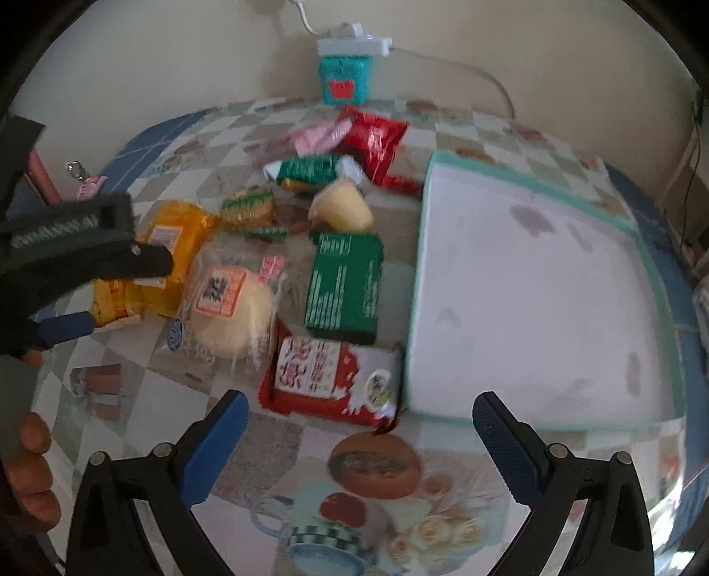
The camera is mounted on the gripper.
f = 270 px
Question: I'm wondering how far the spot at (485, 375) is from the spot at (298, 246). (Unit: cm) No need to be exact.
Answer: About 17cm, straight-line.

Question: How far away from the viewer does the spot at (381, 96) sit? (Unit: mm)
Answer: I'd estimate 378mm.

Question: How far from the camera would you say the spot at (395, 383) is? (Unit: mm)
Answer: Depth: 135mm.

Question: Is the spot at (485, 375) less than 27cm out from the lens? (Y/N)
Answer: Y

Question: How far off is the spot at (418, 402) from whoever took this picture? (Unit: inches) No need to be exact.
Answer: Approximately 6in.

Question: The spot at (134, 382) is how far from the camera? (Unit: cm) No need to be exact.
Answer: 15cm, roughly.

